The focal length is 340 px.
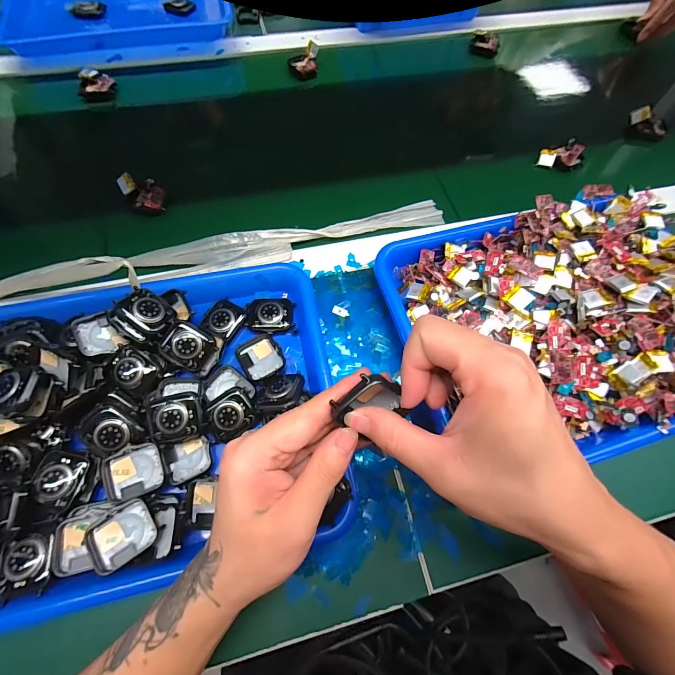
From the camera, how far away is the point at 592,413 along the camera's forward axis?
11.56 inches

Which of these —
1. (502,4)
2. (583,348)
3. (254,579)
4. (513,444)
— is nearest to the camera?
(513,444)

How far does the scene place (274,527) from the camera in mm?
173

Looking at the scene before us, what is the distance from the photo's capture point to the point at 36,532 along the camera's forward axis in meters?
0.244

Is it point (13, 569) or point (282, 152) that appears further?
point (282, 152)

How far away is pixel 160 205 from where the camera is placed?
0.388m

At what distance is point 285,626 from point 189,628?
0.331 ft

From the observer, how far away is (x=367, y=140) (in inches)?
38.93

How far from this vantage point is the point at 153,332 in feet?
0.978

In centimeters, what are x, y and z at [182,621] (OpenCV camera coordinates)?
(-8.3, 15.2, 17.9)

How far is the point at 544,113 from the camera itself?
1060 millimetres

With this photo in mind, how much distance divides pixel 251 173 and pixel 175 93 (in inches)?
20.20

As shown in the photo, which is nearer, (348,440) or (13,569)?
(348,440)

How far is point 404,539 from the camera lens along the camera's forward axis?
27.4 cm

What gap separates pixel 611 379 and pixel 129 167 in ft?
4.742

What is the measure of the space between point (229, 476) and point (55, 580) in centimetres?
18.0

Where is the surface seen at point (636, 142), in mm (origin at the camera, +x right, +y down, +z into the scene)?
(445, -291, 499)

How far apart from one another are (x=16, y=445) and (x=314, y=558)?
0.810 feet

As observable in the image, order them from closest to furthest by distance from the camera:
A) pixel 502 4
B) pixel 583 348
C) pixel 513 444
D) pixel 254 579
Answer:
pixel 513 444
pixel 254 579
pixel 583 348
pixel 502 4

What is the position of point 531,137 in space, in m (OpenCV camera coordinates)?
(0.651, -0.672, 1.124)

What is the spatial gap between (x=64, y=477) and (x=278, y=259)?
0.265 meters

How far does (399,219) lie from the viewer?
40.1 cm

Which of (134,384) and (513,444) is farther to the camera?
(134,384)
